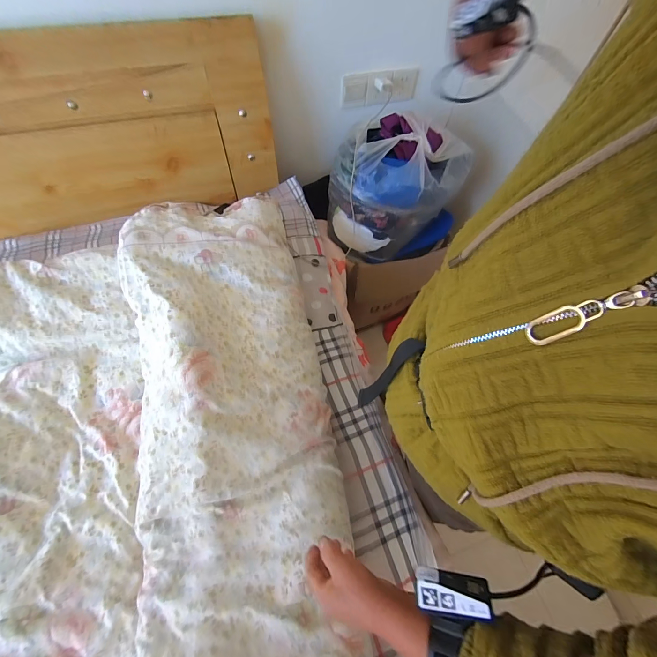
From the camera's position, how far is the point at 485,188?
3.790 feet

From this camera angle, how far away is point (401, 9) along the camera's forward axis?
31.64 inches

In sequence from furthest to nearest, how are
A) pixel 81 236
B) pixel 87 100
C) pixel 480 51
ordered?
pixel 81 236
pixel 87 100
pixel 480 51

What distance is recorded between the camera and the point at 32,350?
666 mm

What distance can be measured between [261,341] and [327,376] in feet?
0.673

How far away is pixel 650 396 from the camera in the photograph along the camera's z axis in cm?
14.4

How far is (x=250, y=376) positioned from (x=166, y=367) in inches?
6.00

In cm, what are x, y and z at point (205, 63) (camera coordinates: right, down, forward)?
(-30.6, -65.7, 76.6)

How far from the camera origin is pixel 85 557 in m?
0.529

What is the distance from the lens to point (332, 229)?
1.043 meters

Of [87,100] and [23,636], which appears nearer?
[23,636]

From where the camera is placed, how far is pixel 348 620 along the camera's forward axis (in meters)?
0.343

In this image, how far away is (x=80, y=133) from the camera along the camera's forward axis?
789 millimetres

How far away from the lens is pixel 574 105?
18.3cm

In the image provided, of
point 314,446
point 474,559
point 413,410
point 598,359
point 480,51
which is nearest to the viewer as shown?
point 598,359

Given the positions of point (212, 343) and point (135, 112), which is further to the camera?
point (135, 112)

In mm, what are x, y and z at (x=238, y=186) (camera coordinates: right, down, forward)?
(-290, -458, 995)

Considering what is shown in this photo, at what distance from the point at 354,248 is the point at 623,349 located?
883 mm

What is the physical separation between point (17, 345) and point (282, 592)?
2.358ft

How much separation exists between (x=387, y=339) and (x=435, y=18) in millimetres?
1128

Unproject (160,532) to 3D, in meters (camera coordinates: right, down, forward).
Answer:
(-0.282, 0.343, 0.519)

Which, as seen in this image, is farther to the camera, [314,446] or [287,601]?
[314,446]

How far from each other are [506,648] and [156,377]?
0.613 m
